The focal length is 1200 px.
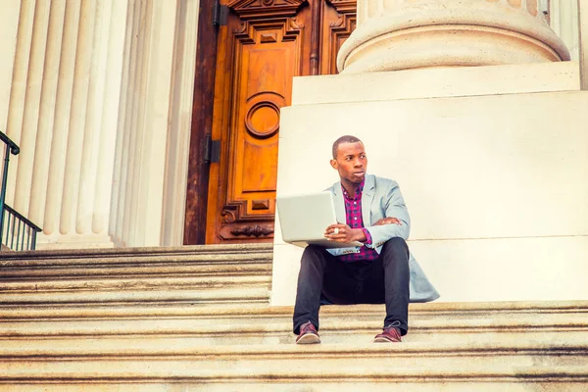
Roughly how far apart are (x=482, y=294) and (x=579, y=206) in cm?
73

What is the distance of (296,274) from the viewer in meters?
6.86

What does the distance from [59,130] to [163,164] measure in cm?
101

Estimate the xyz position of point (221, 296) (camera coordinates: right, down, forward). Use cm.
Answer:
(-43, 61, 722)

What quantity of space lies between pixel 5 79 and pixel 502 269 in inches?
227

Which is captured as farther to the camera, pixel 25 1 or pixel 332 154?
pixel 25 1

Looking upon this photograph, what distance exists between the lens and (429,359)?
5359 millimetres

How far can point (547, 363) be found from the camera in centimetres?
527

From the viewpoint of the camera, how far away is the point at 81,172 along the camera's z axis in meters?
10.6

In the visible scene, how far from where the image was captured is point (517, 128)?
6859 millimetres

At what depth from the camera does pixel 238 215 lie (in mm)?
11055

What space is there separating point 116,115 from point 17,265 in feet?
8.48

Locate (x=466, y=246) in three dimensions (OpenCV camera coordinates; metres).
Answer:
(0.97, 0.28, 6.70)

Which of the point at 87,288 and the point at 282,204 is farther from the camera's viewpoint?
the point at 87,288

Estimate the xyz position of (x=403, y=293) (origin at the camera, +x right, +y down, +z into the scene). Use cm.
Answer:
(53, 47, 577)

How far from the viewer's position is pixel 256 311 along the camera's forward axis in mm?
6520

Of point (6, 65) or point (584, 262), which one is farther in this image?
point (6, 65)

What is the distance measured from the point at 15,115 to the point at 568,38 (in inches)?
192

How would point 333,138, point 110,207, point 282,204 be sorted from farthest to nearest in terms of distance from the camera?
point 110,207 → point 333,138 → point 282,204

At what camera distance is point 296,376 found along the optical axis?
17.2 ft

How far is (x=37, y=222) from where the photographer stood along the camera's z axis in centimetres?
1037

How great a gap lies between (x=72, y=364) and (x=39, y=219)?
4.57 metres

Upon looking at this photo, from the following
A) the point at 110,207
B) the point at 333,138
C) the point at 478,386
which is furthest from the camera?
the point at 110,207
